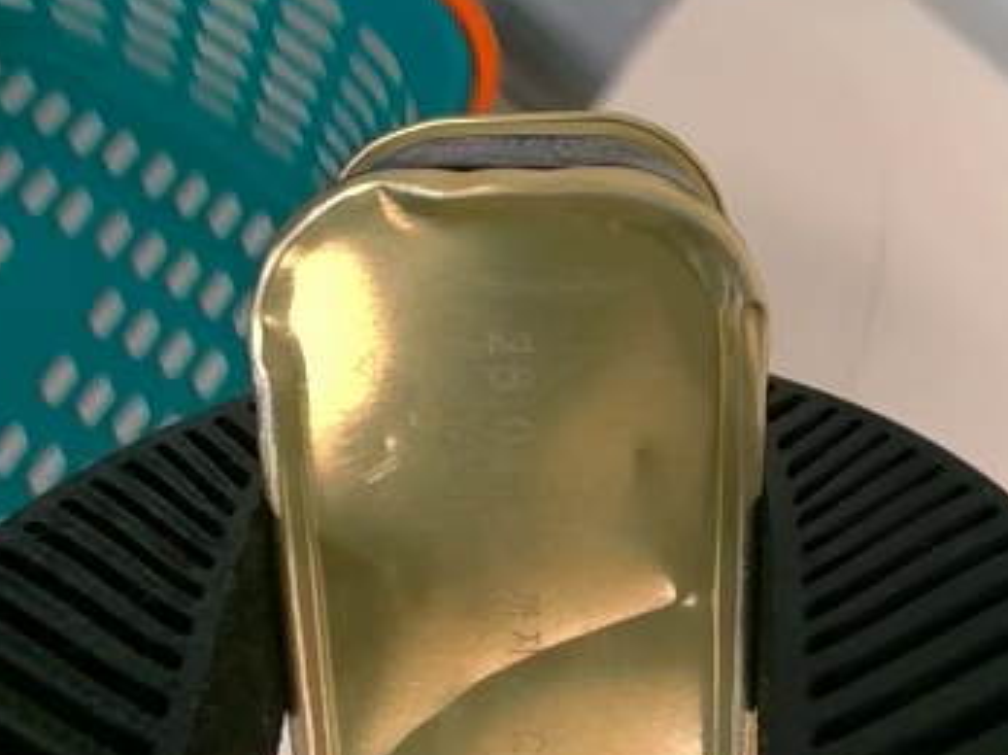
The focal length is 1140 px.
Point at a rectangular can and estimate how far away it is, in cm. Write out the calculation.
Pixel: (511, 322)
Opposite edges: (285, 563), (748, 548)
Size in the image = sqrt((748 - 285)^2 + (563 - 548)^2) = 463 px
Actual size: about 4.5 cm
Depth = focal length * actual size / size in the image = 1140 * 4.5 / 463 = 11.1 cm
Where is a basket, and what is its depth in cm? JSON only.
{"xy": [33, 30], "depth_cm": 52.1}
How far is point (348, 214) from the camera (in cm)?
10.2
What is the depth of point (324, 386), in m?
0.106
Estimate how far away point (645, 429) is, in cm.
10.7
